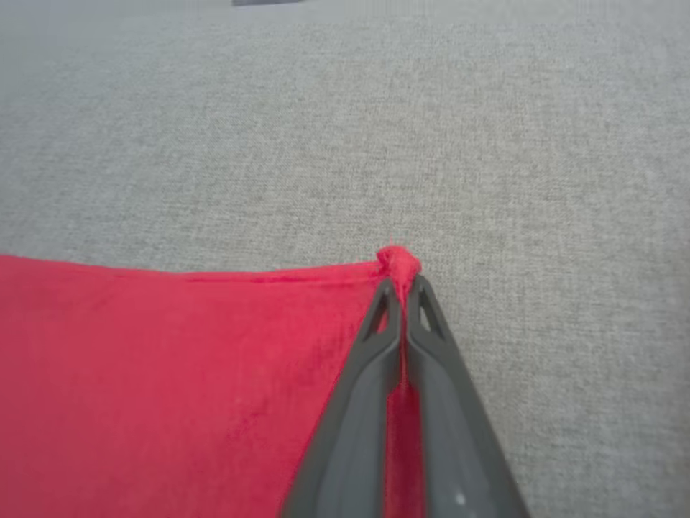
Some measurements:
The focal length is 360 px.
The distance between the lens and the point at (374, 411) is 2.6 inches.
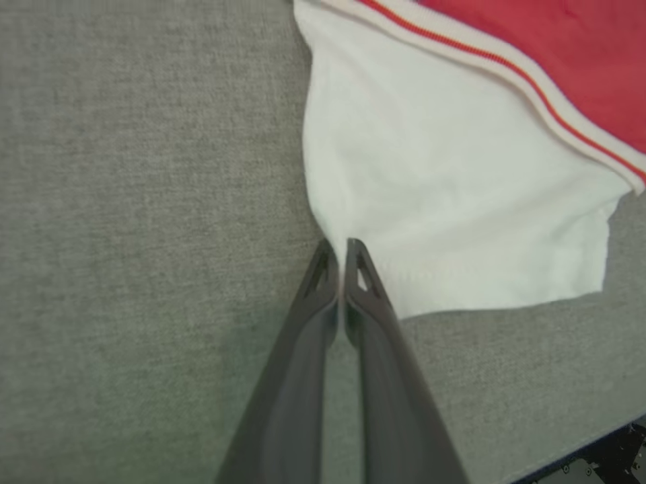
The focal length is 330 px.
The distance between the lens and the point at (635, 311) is 5.4 inches.
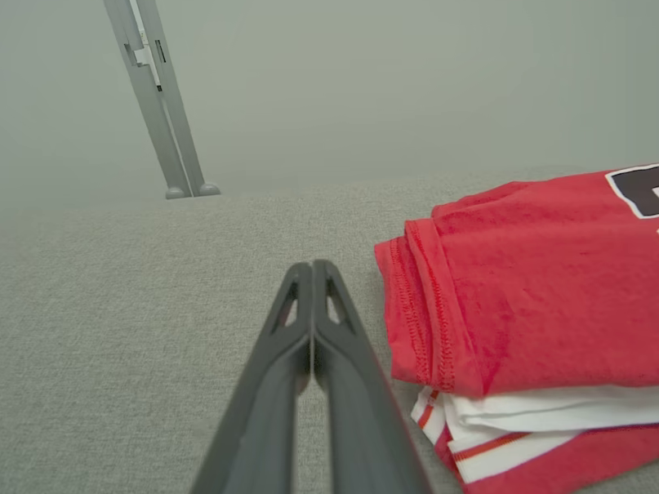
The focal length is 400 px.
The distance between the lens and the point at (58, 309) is 11.2 inches.
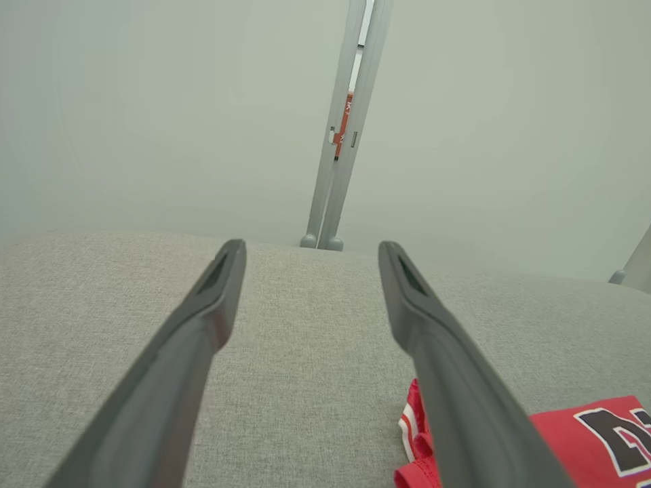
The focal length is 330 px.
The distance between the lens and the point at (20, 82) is 22.3 inches.
